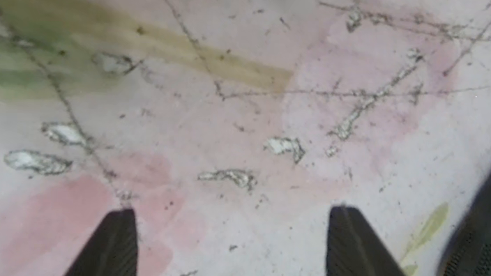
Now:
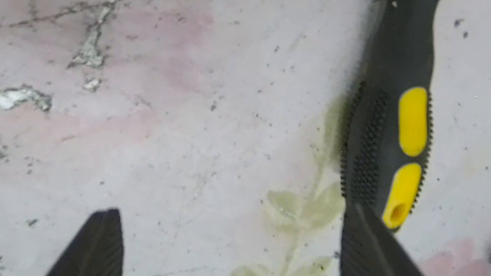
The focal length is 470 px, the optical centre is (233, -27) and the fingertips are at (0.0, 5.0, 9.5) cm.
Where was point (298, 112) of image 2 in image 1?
[419, 207]
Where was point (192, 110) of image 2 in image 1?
[370, 188]
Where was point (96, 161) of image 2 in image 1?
[298, 210]
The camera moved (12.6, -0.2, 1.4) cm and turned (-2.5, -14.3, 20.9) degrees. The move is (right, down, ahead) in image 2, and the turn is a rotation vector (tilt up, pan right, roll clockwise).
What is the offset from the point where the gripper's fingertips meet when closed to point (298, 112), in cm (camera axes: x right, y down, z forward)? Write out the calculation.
In image 1: (419, 207)
Lens distortion: small
Without the rotation = (419, 207) rotated by (2.5, 14.3, -20.9) degrees = (650, 103)
Disparity in x = 650 - 298 = 352 px
Pixels from centre = 650 - 233 = 417 px
Depth = (focal length × move right - pixels from centre × move ahead) / disparity = (470 × 12.6 - 417 × 1.4) / 352 = (5922 - 583.8) / 352 = 5338.2 / 352 = 15.2 cm
Right of the camera ≈ 2.1 cm
Down from the camera ≈ 4.2 cm
From the fingertips = (right, down, depth) - fingertips = (2.1, 4.2, 15.2) - (0.0, 5.0, 9.5) = (2.1, -0.8, 5.7) cm
If I closed now, would that point be between the fingertips? no
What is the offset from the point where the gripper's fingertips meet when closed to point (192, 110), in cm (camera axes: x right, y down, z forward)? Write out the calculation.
In image 1: (370, 188)
Lens distortion: small
Without the rotation = (370, 188) rotated by (2.5, 14.3, -20.9) degrees = (580, 98)
Disparity in x = 580 - 192 = 388 px
Pixels from centre = 580 - 233 = 347 px
Depth = (focal length × move right - pixels from centre × move ahead) / disparity = (470 × 12.6 - 347 × 1.4) / 388 = (5922 - 485.8) / 388 = 5436.2 / 388 = 14.0 cm
Right of the camera ≈ -1.2 cm
Down from the camera ≈ 3.8 cm
From the fingertips = (right, down, depth) - fingertips = (-1.2, 3.8, 14.0) - (0.0, 5.0, 9.5) = (-1.2, -1.2, 4.5) cm
If I closed now, would that point be between the fingertips? no
